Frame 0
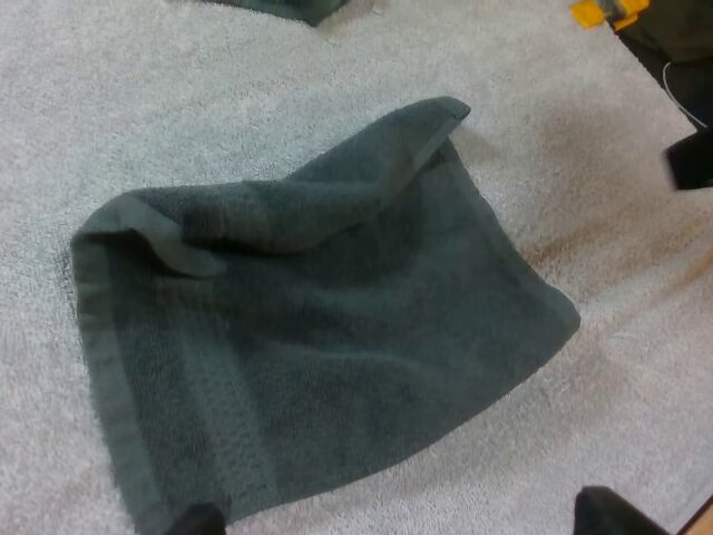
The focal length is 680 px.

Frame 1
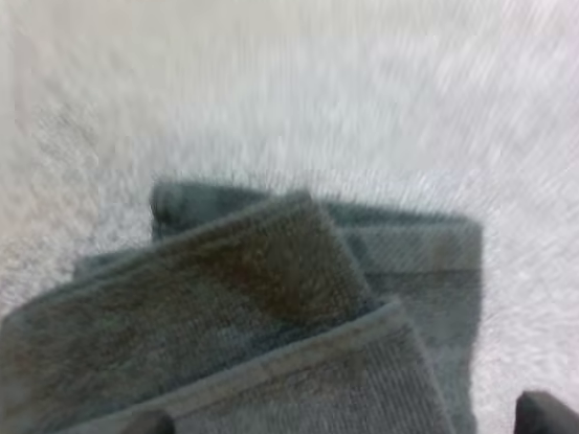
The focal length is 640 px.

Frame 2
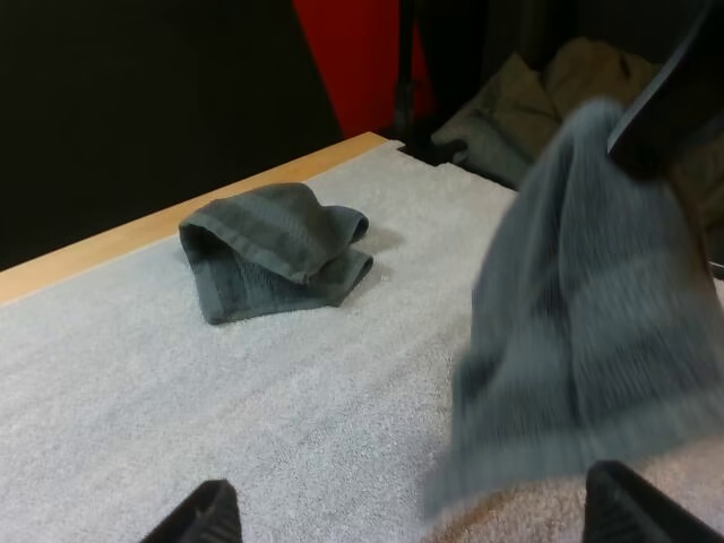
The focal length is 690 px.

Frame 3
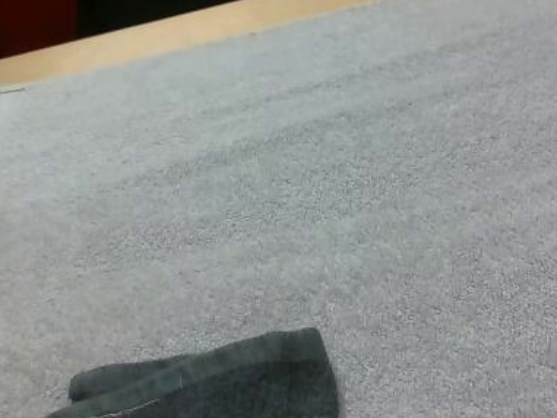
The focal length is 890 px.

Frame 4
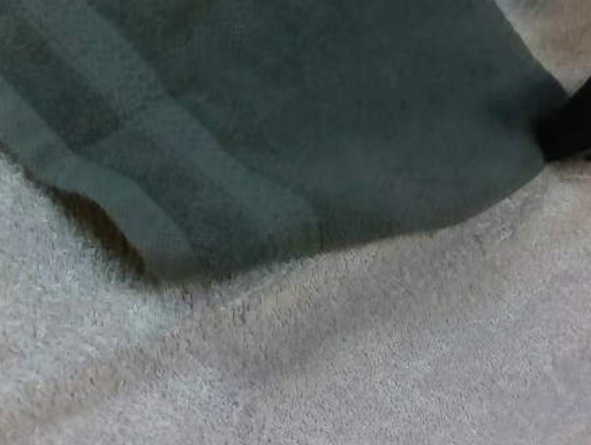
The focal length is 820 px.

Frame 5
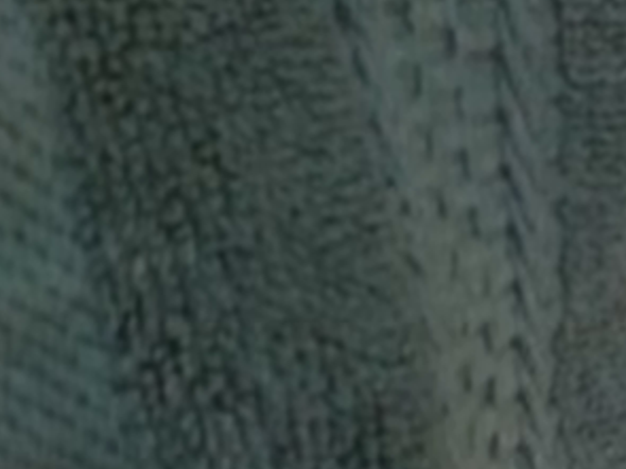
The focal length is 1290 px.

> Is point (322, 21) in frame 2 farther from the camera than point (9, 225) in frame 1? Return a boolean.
True
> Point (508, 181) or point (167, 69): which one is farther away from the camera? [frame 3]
point (167, 69)
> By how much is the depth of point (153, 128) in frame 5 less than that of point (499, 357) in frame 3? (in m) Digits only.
0.281
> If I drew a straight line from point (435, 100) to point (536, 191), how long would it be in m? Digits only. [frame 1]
0.044
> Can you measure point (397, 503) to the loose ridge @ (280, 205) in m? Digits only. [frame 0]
0.184
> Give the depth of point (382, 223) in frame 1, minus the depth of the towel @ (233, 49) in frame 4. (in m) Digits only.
-0.175
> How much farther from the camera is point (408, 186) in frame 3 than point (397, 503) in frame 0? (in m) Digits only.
0.113
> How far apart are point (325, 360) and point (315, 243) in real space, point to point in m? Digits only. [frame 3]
0.085
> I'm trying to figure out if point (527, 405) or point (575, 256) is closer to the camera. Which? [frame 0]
point (527, 405)
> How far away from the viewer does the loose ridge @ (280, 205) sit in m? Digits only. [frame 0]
0.411
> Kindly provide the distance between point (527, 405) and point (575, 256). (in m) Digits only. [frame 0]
0.124
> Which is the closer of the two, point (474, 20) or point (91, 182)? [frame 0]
point (91, 182)
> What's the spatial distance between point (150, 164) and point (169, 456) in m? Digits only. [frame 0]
0.169
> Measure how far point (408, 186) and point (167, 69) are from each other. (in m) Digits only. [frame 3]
0.209
